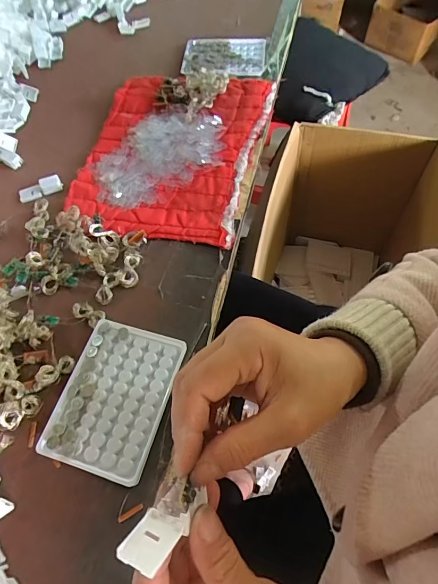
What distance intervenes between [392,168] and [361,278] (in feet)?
1.09

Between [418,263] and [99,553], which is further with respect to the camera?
[418,263]

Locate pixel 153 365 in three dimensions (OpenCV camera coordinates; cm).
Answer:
(-6.2, 7.0, 35.9)

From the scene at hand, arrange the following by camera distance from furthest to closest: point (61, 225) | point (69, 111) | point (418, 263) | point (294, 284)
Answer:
1. point (294, 284)
2. point (69, 111)
3. point (61, 225)
4. point (418, 263)

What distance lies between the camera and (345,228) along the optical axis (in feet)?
3.62

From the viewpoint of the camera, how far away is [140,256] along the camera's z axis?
1.411ft

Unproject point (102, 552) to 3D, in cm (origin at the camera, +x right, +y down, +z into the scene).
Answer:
(-9.2, 20.7, 30.1)

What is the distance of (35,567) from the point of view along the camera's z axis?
11.80 inches

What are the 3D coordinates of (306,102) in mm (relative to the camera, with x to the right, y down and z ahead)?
(211, -454, 910)

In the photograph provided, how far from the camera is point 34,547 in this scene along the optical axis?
12.07 inches

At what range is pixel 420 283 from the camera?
12.17 inches

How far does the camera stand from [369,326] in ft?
0.85

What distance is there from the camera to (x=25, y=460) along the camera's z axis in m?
0.34

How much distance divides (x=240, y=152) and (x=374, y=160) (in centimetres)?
52.6

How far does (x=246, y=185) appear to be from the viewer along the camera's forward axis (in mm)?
480

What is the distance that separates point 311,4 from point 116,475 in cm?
252.7

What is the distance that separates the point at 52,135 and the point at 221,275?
14.02 inches

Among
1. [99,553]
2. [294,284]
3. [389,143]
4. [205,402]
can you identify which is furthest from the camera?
[294,284]

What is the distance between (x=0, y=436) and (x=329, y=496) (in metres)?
0.30

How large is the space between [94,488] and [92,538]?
1.43 inches

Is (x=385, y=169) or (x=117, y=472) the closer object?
(x=117, y=472)

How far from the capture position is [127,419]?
336 millimetres

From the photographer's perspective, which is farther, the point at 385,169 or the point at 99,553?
the point at 385,169
